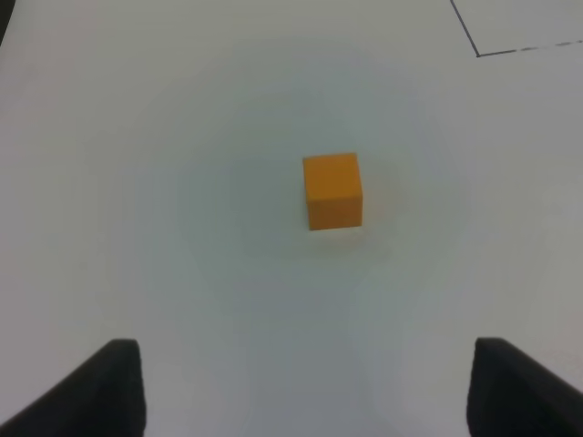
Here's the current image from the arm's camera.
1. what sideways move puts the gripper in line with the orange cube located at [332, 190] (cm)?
Just about 2.3 cm to the right.
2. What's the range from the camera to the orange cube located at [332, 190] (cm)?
Close to 38.3 cm.
